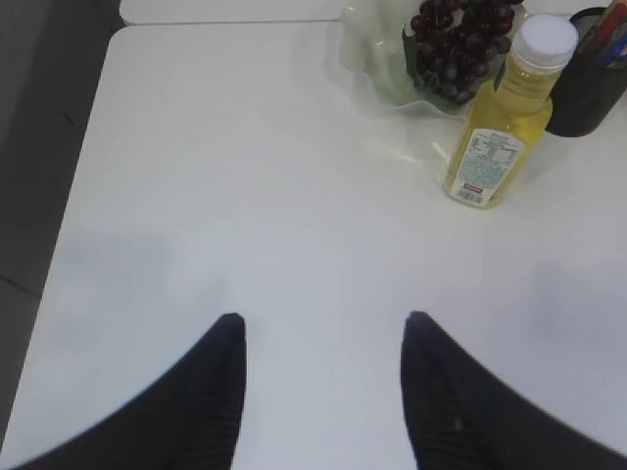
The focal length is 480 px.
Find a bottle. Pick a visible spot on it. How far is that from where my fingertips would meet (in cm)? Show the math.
Where the fingertips would meet: at (322, 345), depth ~ 12.0 cm
Bottle: at (512, 110), depth ~ 36.8 cm
Forward = object depth - fingertip depth = 36.8 - 12.0 = 24.8 cm
Right of the fingertips ~ 14.8 cm
Down from the fingertips ~ -11.4 cm
Distance = sqrt(forward**2 + right**2 + down**2) = sqrt(24.8**2 + 14.8**2 + (-11.4)**2) = 31.0 cm
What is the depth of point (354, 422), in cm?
41.3
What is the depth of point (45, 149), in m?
1.075
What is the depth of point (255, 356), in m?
0.443
